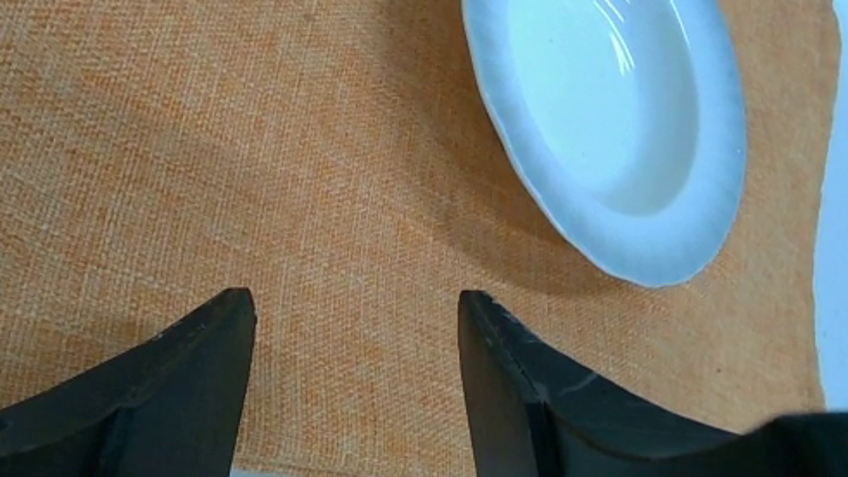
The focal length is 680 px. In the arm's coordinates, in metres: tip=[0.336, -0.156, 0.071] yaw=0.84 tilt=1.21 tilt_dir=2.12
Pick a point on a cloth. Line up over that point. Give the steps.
Cloth: pixel (166, 75)
Going straight down, the gripper lands at: (258, 323)
Gap right in the picture ~ -0.031 m
Gap up in the picture ~ 0.068 m
Picture right, in the arm's axes = (cos(yaw), sin(yaw)) = (cos(0.84), sin(0.84)) = (0.667, 0.745)
Picture up, in the arm's axes = (-sin(yaw), cos(yaw)) = (-0.745, 0.667)
Move = gap right * picture right + gap up * picture up = -0.031 * (0.667, 0.745) + 0.068 * (-0.745, 0.667) = (-0.071, 0.022) m
New position = tip + move = (0.336, -0.156) + (-0.071, 0.022) = (0.265, -0.134) m
Distance to move = sqrt((-0.071)**2 + 0.022**2) = 0.074 m
Lined up before the move (within 0.02 m)? 0.074 >= 0.02, so no
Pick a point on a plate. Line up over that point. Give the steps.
Plate: pixel (603, 57)
Going straight down, the gripper lands at: (258, 323)
Gap right in the picture ~ 0.163 m
Gap up in the picture ~ 0.127 m
Picture right, in the arm's axes = (cos(yaw), sin(yaw)) = (cos(0.84), sin(0.84)) = (0.667, 0.745)
Picture up, in the arm's axes = (-sin(yaw), cos(yaw)) = (-0.745, 0.667)
Move = gap right * picture right + gap up * picture up = 0.163 * (0.667, 0.745) + 0.127 * (-0.745, 0.667) = (0.014, 0.206) m
New position = tip + move = (0.336, -0.156) + (0.014, 0.206) = (0.350, 0.050) m
Distance to move = sqrt(0.014**2 + 0.206**2) = 0.206 m
Lined up before the move (within 0.02 m)? 0.206 >= 0.02, so no
